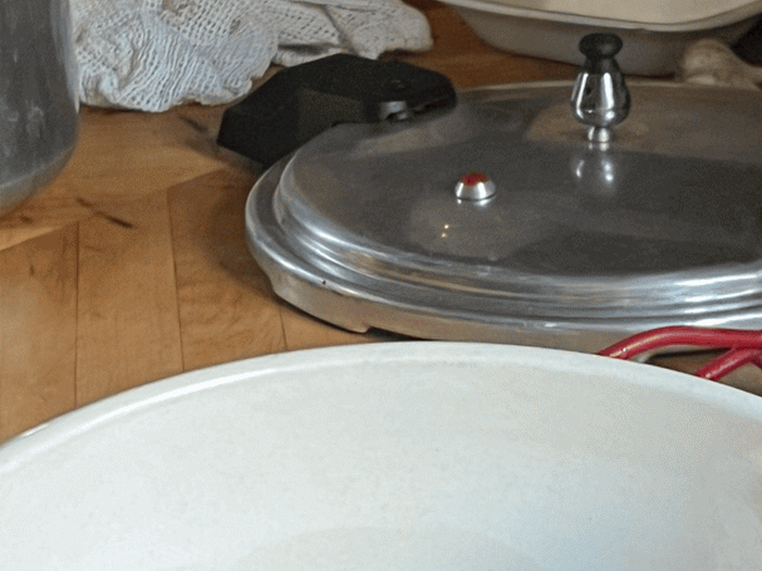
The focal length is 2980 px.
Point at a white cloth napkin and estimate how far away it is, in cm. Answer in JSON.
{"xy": [221, 25], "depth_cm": 160.8}
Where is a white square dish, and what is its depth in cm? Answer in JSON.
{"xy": [600, 3], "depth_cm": 168.0}
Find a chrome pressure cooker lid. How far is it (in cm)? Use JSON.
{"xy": [559, 211], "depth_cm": 135.5}
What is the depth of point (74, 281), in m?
1.396
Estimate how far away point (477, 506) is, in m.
1.059
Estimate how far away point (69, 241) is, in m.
1.436
